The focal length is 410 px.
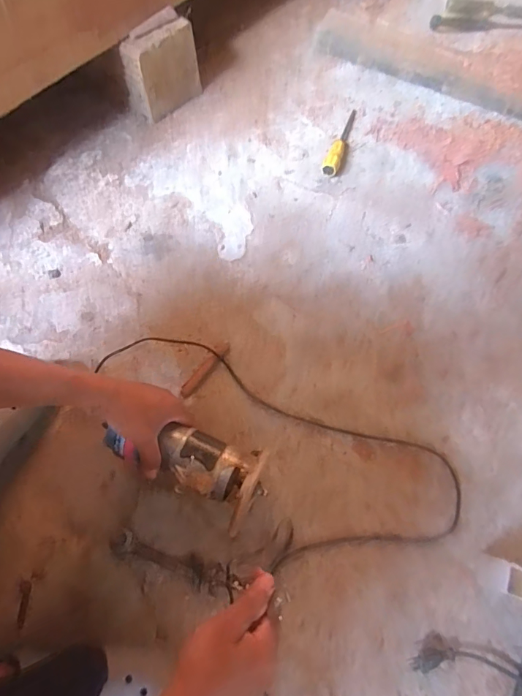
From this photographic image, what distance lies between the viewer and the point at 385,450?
0.583 metres

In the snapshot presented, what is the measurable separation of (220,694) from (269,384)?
0.366m

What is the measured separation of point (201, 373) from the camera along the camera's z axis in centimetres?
63.8

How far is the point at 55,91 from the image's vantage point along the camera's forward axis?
846 mm

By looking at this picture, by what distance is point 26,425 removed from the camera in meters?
0.574

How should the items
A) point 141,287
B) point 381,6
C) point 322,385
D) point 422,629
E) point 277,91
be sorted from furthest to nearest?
point 381,6
point 277,91
point 141,287
point 322,385
point 422,629

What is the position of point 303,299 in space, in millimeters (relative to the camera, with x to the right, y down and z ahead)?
(71, -82, 682)

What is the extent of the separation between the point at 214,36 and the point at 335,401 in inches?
41.36

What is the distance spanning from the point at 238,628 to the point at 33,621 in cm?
31.5

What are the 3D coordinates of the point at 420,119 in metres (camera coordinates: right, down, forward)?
(0.338, -0.485, 0.852)

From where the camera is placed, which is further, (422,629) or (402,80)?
(402,80)

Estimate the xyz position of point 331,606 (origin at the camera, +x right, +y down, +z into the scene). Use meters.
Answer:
(0.085, 0.313, 0.513)

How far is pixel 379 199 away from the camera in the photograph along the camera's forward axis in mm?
767

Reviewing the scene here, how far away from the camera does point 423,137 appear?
32.62 inches

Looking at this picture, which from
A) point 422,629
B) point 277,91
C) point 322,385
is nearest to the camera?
point 422,629

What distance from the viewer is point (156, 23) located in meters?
0.770

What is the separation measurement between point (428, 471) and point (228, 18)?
1185 mm

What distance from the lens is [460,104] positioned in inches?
33.94

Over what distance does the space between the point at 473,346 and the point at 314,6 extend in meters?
0.971

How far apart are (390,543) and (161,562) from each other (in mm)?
295

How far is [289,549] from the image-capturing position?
21.08 inches

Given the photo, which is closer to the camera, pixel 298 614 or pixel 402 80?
pixel 298 614

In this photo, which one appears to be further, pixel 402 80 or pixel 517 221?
pixel 402 80
